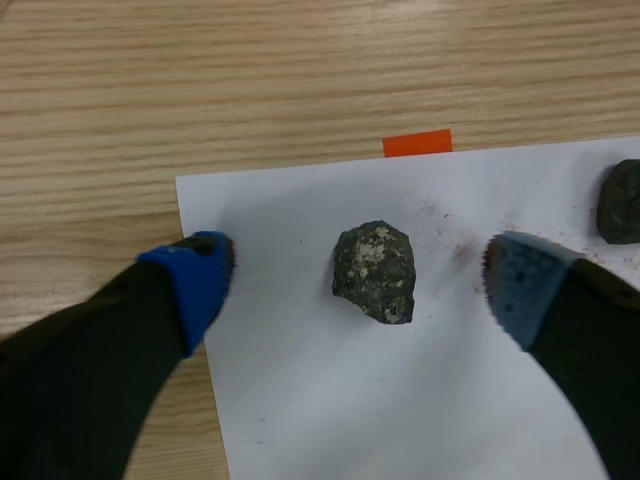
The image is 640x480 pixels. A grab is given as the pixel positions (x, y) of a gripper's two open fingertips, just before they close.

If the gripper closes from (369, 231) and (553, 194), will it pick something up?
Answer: No

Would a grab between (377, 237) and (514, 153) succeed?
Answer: No

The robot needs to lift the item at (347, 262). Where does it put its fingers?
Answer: [[297, 258], [441, 264]]

